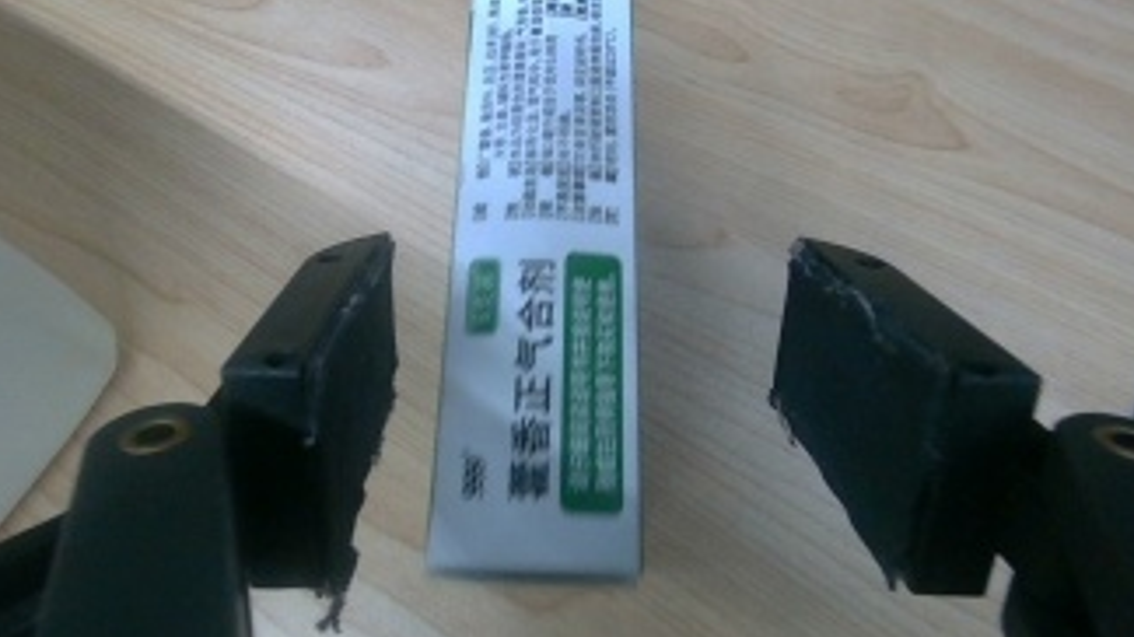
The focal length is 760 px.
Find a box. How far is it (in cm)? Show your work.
Location: (554, 260)
Edges: (456, 210), (635, 210)
Apparent span = 635 - 456 = 179 px
Real span ≈ 2.7 cm
Depth = focal length × real span / apparent span = 760 × 2.7 / 179 = 11.5 cm
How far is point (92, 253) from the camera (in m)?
0.218
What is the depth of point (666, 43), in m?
0.236
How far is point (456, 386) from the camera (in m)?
0.105
